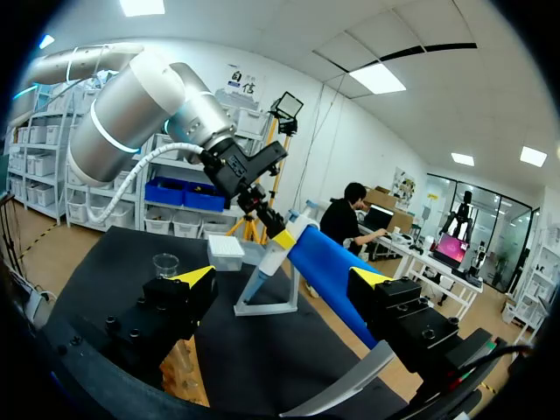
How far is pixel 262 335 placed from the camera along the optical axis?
0.329 meters

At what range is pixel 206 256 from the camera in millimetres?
583

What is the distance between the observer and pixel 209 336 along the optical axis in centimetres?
28.6

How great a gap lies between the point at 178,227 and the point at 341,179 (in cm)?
258.8

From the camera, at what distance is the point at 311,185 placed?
9.302 feet

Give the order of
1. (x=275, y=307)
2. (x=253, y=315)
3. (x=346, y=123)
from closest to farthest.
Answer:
(x=253, y=315), (x=275, y=307), (x=346, y=123)

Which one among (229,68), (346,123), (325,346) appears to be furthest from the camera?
(346,123)

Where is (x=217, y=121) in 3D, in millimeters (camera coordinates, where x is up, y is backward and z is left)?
(120, -232, 94)

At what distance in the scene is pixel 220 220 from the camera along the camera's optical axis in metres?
2.250

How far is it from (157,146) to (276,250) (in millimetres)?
1758

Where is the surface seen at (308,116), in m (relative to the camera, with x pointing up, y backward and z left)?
(1.302, -2.489, -0.363)

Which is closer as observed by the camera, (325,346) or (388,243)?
(325,346)

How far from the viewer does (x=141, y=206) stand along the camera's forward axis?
4.838 ft

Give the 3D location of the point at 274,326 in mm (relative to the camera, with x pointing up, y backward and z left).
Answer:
(-283, -364, 22)

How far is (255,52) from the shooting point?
6.075ft

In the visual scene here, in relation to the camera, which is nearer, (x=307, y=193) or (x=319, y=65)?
(x=319, y=65)

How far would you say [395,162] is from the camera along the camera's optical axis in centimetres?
362.4

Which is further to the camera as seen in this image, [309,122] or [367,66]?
[309,122]

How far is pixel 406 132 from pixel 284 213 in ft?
10.305

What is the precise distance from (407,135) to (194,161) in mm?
4409

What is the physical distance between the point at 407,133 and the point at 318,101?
225.9 centimetres

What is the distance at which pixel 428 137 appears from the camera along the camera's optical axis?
9.266 ft

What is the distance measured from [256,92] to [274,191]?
1.354 meters
